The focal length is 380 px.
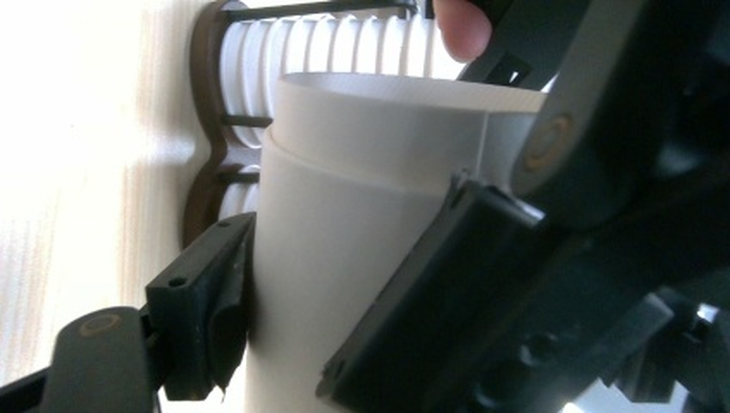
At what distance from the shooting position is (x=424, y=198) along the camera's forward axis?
0.164 feet

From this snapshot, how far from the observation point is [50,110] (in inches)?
5.41

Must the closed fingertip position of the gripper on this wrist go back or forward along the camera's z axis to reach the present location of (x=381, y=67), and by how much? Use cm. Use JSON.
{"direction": "forward", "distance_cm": 9.8}

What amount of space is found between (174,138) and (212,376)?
0.573ft

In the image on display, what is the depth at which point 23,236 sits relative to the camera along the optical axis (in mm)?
132

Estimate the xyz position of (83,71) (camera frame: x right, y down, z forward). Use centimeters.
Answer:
(-11.3, -5.4, 14.9)

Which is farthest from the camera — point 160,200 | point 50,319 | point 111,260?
point 160,200

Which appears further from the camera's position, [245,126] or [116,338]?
[245,126]

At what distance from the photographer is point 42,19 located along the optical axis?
5.20 inches

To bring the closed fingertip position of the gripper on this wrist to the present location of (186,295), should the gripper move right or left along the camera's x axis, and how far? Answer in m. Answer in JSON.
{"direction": "left", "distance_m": 0.038}

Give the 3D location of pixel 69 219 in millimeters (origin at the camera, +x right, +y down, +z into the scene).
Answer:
(-119, 5, 150)

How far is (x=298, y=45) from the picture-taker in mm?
217

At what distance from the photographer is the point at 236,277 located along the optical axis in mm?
75

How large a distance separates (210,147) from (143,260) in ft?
0.28

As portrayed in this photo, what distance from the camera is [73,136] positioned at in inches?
5.80

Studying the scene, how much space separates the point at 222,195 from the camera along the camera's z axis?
0.723 ft

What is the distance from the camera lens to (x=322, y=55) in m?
0.21

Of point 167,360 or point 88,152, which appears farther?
point 88,152

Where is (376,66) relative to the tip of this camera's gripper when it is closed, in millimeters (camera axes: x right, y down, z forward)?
(-2, -86, 98)

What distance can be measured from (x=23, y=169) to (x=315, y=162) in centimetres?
13.3

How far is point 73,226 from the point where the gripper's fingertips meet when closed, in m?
0.13

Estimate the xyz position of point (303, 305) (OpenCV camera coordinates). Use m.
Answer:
(-0.010, 0.017, 0.063)

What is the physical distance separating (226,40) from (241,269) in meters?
0.19

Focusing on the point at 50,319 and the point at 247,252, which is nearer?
the point at 247,252

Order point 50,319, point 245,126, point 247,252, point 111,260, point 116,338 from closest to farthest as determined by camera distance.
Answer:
point 116,338 → point 247,252 → point 50,319 → point 111,260 → point 245,126
